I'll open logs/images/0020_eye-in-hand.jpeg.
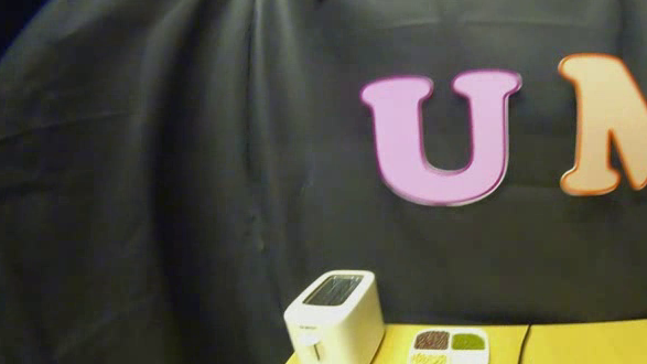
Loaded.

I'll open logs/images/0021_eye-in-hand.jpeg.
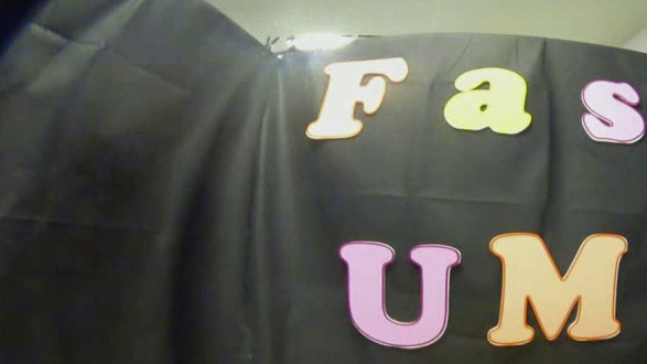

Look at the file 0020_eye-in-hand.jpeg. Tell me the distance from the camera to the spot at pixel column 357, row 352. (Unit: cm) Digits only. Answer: 53.1
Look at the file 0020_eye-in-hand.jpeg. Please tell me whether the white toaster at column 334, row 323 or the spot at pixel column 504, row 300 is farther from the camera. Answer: spot at pixel column 504, row 300
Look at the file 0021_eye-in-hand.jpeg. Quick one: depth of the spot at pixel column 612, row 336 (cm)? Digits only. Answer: 52.7
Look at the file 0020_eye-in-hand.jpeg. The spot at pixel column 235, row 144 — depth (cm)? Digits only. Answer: 79.1
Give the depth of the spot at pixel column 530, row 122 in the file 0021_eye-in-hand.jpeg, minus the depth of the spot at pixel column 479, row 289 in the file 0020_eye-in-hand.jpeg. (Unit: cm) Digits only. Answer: 12.8
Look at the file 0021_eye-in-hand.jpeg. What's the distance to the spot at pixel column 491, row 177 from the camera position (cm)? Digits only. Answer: 75.7
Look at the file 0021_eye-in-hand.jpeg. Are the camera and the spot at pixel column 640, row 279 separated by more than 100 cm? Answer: no
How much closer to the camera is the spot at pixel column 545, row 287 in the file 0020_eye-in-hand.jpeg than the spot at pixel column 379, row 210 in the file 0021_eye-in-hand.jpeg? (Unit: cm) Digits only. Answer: 29.6
